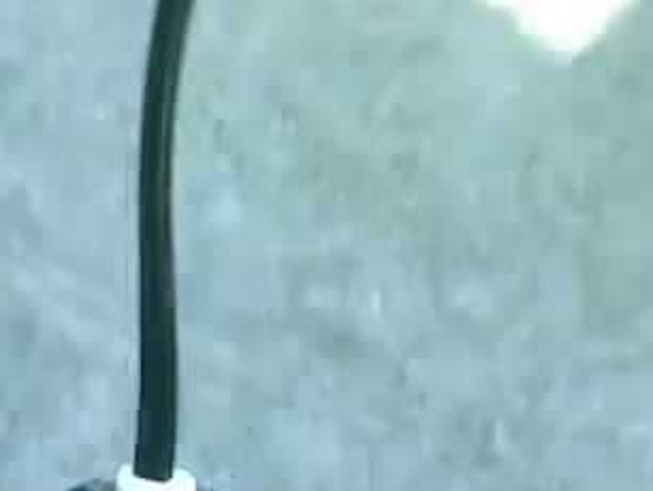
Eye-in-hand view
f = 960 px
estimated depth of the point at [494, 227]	247 millimetres
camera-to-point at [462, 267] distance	245 millimetres
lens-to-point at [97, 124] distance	224 millimetres
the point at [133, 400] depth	226 millimetres
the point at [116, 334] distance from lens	226 millimetres
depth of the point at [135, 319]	227 millimetres
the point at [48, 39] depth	221 millimetres
